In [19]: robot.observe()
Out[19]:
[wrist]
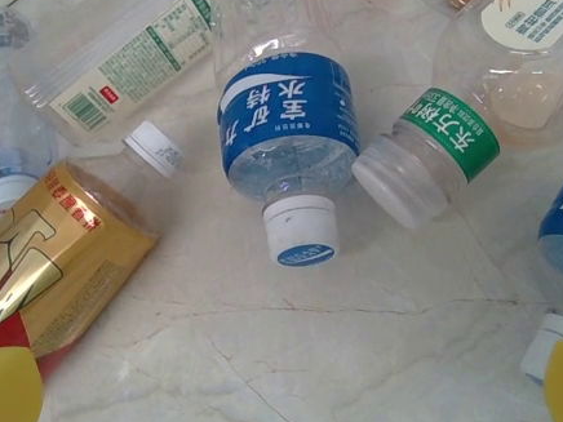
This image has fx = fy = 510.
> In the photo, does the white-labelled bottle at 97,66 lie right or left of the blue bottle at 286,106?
Left
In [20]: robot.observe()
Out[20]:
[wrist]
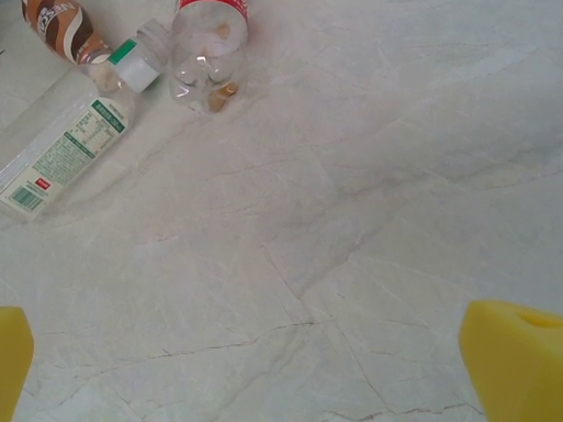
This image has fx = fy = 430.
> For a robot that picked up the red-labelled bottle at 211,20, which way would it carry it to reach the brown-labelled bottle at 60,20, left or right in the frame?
Left
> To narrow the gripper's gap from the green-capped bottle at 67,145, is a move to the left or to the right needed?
Left
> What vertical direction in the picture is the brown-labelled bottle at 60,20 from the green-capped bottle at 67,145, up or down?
Up
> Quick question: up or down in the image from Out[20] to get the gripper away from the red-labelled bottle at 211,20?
Down
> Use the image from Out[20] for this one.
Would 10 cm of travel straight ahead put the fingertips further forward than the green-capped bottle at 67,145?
No
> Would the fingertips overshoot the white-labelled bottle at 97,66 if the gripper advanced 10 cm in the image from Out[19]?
No
